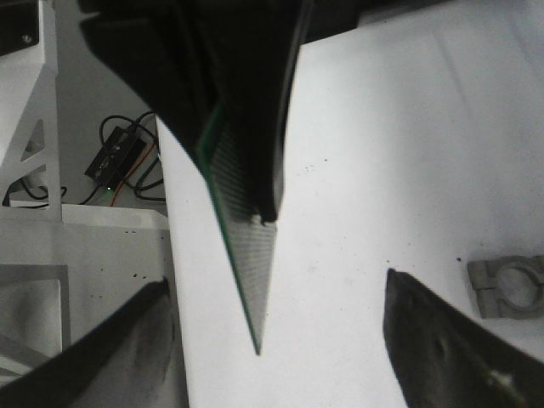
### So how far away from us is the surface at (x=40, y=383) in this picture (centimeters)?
Looks like 6.9 cm.

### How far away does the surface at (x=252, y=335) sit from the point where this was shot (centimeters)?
13.3 cm or so.

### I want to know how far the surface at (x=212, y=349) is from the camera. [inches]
Somewhere near 12.3 in.

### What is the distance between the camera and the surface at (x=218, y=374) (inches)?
Estimated at 12.0 in.

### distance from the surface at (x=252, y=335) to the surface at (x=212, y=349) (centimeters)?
Close to 19.5 cm.

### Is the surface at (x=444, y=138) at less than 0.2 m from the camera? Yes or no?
no

